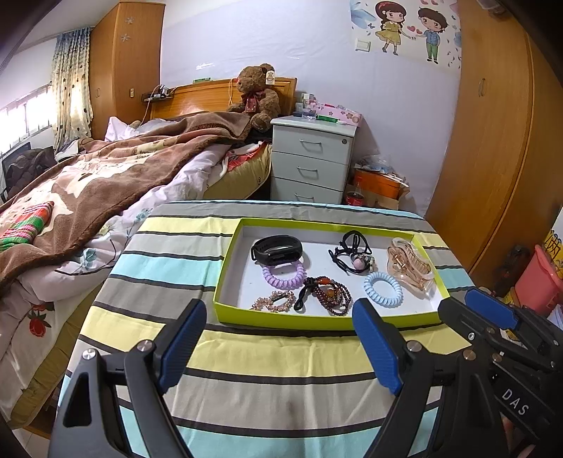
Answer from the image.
- distance camera to the striped tablecloth located at (267, 356): 18 cm
- the black wristband located at (277, 249) depth from viewpoint: 26 cm
- nearer item, the lime-green tray located at (317, 322) vs the white nightstand located at (313, 158): the lime-green tray
- the spot at (212, 68) depth value: 127 cm
- the brown blanket located at (106, 183) depth estimate: 53 cm
